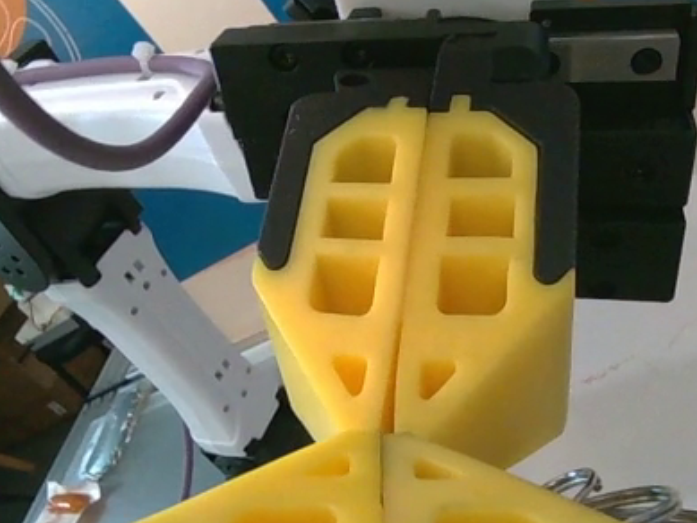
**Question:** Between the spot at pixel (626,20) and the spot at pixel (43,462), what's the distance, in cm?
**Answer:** About 311.3 centimeters.

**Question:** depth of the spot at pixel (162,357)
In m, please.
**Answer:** About 0.497 meters.

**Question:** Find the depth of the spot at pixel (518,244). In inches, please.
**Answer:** About 4.2 inches.

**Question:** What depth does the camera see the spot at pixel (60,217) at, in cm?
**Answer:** About 42.3 centimeters.

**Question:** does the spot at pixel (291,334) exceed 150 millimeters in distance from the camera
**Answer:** No.

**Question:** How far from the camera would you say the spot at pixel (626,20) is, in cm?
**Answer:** About 13.6 centimeters.

